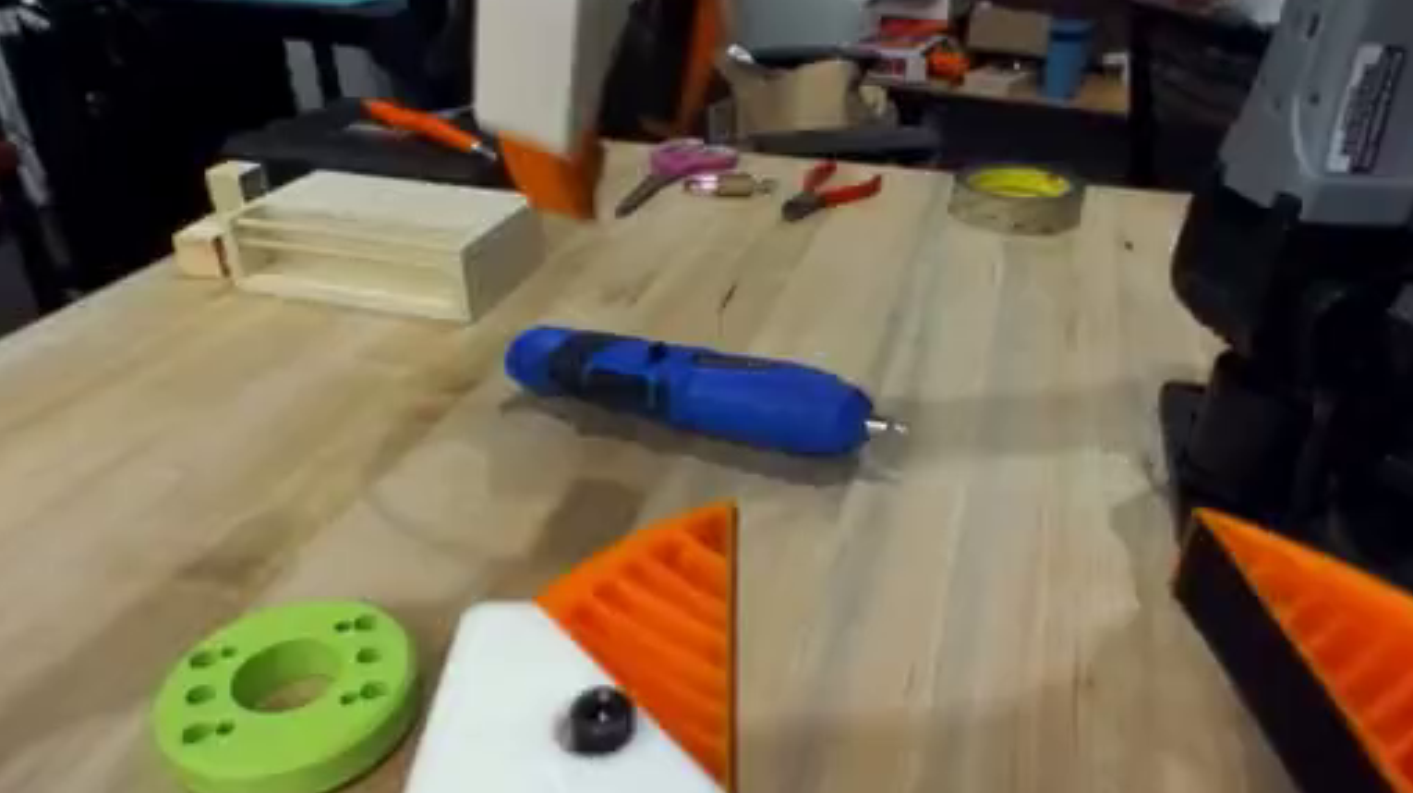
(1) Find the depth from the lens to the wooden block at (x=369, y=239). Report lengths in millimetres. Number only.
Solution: 661
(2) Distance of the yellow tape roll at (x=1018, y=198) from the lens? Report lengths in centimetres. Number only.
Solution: 79.4
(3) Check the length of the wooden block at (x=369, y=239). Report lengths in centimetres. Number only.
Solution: 21.1
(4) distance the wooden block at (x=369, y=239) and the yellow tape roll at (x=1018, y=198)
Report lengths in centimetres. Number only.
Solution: 48.7
